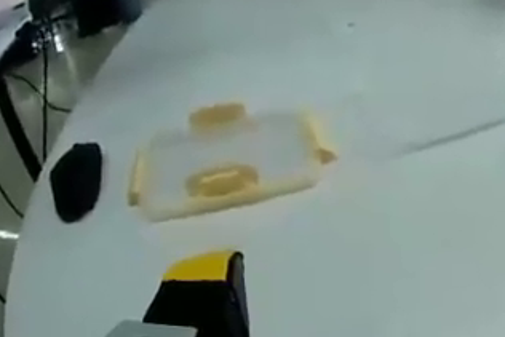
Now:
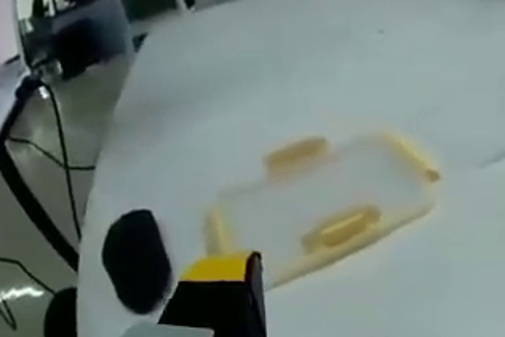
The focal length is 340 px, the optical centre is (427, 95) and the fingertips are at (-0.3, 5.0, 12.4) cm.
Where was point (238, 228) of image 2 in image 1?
[159, 171]
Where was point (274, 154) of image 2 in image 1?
[198, 112]
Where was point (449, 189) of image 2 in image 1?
[341, 170]
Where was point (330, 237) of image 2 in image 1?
[208, 186]
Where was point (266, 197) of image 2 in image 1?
[187, 150]
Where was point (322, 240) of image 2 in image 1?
[201, 187]
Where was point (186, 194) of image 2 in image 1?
[131, 137]
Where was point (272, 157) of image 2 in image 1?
[196, 115]
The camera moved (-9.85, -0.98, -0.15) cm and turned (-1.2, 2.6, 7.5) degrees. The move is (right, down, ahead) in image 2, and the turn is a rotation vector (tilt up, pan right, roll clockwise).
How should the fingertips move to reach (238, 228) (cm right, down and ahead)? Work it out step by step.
Same point in image 1: (159, 171)
Lens distortion: too large to triangulate
Depth ~ 23.2 cm
Right of the camera ~ -15.4 cm
Down from the camera ~ 10.9 cm
Offset = (right, down, depth) - fingertips = (-15.4, 10.9, 23.2) - (-0.3, 5.0, 12.4) = (-15.1, 5.9, 10.8) cm
Between the fingers? no
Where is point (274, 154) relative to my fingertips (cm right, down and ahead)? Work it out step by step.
Same point in image 1: (198, 112)
Lens distortion: too large to triangulate
Depth ~ 26.6 cm
Right of the camera ~ -13.1 cm
Down from the camera ~ 5.0 cm
Offset = (right, down, depth) - fingertips = (-13.1, 5.0, 26.6) - (-0.3, 5.0, 12.4) = (-12.8, 0.0, 14.2) cm
Between the fingers? no
